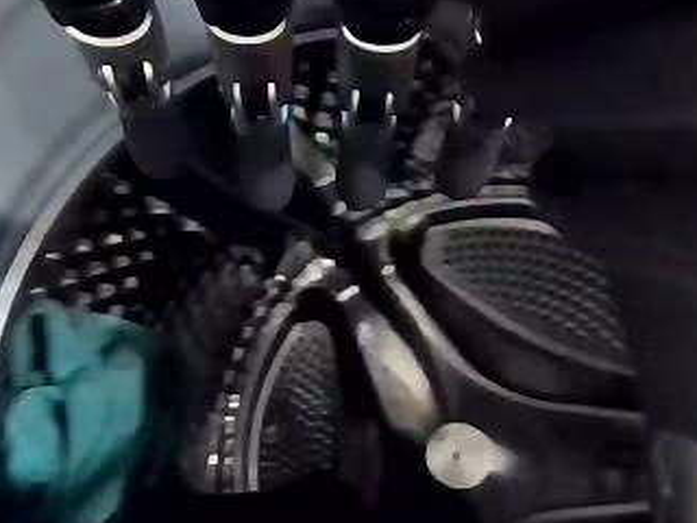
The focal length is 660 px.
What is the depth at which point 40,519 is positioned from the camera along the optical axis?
1.314ft

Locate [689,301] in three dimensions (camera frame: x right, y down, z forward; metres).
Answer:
(0.034, 0.004, 0.063)

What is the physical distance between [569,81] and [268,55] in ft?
0.309

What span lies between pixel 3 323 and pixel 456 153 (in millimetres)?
263

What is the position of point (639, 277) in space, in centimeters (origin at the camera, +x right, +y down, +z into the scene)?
(3.0, 0.2, 6.6)

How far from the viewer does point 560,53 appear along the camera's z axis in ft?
0.202

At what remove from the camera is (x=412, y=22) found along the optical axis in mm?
129

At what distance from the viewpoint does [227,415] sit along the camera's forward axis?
54.2cm

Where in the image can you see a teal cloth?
(64, 419)

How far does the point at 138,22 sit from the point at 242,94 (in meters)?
0.033

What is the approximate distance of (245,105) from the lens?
0.156 m

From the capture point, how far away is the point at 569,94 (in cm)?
6.1

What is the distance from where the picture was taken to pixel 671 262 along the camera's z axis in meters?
0.062

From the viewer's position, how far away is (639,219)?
0.064 meters
